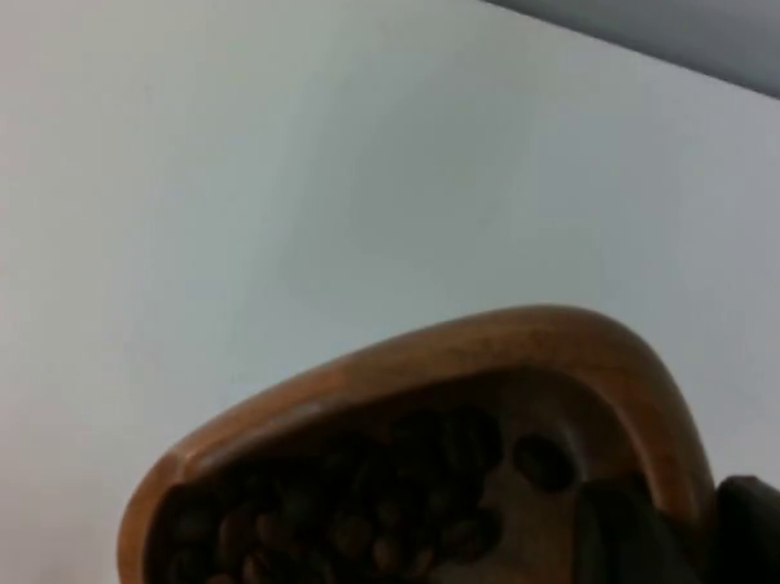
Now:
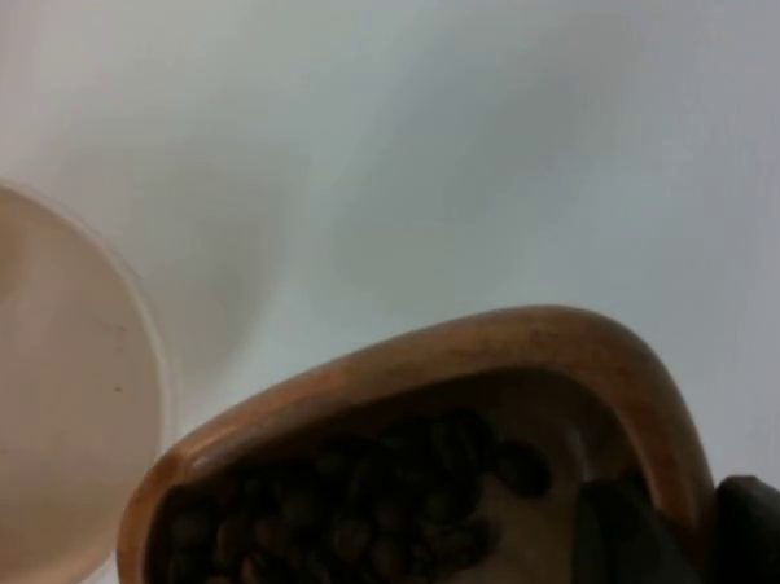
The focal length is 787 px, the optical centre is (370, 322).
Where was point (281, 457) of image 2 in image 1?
moved
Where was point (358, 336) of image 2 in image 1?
out of view
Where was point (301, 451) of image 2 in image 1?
moved
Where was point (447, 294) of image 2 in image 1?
out of view
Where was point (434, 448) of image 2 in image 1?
moved
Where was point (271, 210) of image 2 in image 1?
out of view
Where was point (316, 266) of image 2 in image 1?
out of view
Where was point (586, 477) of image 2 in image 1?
on the gripper
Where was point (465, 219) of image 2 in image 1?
out of view
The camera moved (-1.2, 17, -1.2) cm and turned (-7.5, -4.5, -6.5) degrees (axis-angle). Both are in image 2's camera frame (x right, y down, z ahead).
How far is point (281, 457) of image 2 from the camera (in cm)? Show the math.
Match in image 1: it moved, so can't triangulate
Depth ≈ 13.7 cm
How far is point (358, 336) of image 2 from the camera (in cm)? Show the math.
Match in image 1: out of view, so can't triangulate
Depth ≈ 38.4 cm
